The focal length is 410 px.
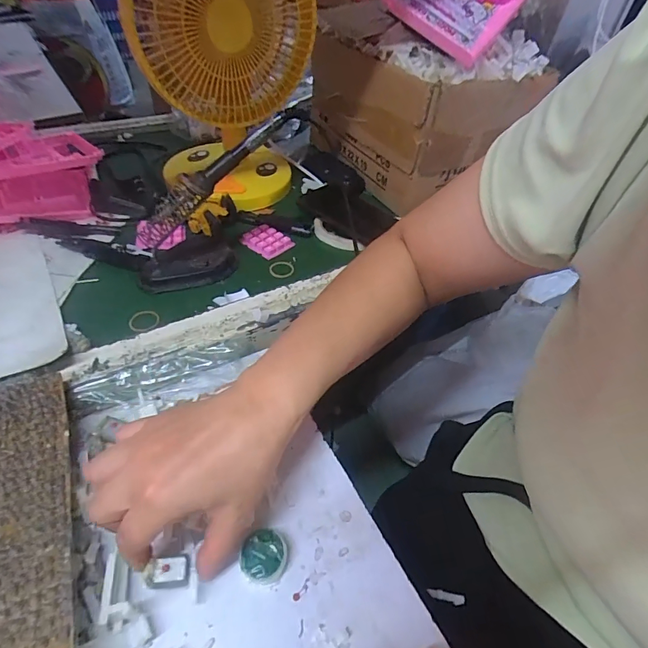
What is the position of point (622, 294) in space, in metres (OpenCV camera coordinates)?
(0.151, -0.015, 0.210)

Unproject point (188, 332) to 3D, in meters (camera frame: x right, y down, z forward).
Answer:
(-0.138, 0.008, 0.422)

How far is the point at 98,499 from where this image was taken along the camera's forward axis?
25.7 centimetres

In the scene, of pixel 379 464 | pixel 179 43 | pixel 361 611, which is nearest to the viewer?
pixel 361 611

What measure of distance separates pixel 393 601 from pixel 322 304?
22.2 cm

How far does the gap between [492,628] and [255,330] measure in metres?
0.335

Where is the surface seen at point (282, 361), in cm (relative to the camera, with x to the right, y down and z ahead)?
(-2.9, 2.6, 29.0)

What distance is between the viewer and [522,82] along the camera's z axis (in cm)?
53.2

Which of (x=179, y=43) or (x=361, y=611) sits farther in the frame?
(x=179, y=43)

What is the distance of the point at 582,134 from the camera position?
8.56 inches

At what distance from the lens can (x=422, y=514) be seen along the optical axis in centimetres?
39.1

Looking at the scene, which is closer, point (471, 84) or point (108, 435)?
point (108, 435)

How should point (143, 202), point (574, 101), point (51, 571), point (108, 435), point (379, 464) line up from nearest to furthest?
1. point (574, 101)
2. point (51, 571)
3. point (108, 435)
4. point (143, 202)
5. point (379, 464)

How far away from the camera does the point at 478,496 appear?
14.47 inches

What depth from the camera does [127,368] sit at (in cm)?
38.9

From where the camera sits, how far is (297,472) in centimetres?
34.4

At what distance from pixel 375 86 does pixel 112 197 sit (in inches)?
15.77

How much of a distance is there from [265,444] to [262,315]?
0.674 feet

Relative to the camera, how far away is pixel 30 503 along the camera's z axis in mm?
277

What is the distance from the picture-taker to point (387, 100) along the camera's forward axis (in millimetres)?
539

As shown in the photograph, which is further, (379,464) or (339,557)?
(379,464)

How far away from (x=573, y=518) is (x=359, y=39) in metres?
0.574

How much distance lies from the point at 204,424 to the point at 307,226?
0.384 metres
